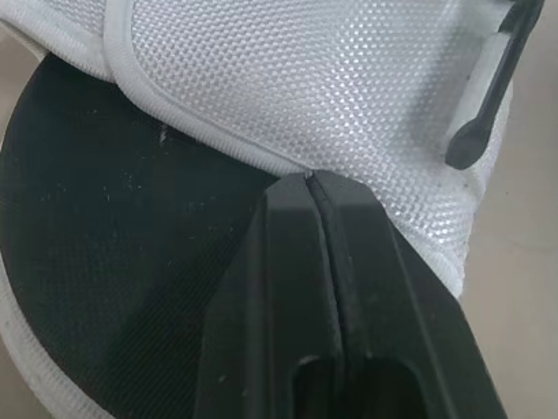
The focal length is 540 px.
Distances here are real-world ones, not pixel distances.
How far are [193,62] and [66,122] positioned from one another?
0.105 feet

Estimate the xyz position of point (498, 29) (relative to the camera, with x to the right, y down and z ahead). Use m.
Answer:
(0.042, -0.034, 0.100)

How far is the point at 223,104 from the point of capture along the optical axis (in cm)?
9.5

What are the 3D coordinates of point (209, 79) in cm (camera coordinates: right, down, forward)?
(-1.3, -2.3, 9.5)

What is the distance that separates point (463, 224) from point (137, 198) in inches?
2.47

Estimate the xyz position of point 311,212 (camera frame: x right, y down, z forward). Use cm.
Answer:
(0.4, 0.0, 7.2)

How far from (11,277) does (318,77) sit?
0.213ft

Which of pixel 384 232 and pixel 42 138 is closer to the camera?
pixel 384 232

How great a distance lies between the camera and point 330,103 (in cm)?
9.4

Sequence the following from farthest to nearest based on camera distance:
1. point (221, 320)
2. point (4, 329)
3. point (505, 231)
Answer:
1. point (505, 231)
2. point (4, 329)
3. point (221, 320)

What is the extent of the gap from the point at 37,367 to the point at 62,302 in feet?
0.037

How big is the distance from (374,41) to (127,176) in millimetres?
54

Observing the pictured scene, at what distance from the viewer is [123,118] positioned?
0.106 meters

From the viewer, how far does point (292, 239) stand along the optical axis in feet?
0.217

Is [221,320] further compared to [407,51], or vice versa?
[407,51]

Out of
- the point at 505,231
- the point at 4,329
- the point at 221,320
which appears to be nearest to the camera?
the point at 221,320

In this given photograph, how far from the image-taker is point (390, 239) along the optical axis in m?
0.068

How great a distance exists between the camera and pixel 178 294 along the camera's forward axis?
0.308ft

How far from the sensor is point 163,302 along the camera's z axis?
0.093 metres

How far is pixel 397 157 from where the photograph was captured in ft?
0.314

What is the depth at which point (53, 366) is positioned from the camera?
0.089 m

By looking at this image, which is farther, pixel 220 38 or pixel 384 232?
pixel 220 38
